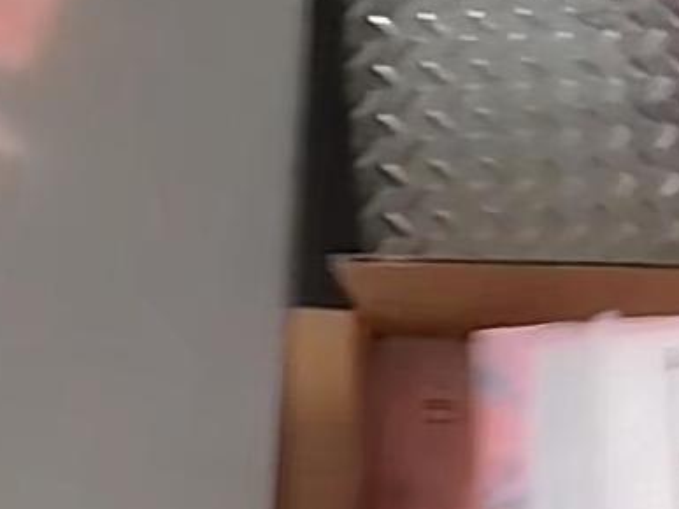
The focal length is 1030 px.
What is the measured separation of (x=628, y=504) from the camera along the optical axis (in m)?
0.295

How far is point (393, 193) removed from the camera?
0.849m

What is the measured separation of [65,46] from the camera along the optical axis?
73.9cm

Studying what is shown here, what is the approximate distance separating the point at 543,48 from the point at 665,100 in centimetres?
11.0

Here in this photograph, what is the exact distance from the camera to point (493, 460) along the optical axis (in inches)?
12.71

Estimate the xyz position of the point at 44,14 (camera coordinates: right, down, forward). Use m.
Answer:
(-0.177, -0.150, 0.725)

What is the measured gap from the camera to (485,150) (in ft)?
2.787

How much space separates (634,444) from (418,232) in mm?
553

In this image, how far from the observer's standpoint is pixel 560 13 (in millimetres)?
846

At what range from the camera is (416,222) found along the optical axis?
0.849 meters

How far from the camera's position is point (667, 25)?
32.74 inches

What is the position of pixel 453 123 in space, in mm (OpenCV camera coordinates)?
(97, -107, 852)

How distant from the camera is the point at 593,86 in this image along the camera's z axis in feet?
2.740

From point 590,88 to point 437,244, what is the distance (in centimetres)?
18.0

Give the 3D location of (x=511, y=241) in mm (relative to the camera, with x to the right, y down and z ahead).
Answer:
(144, -12, 843)
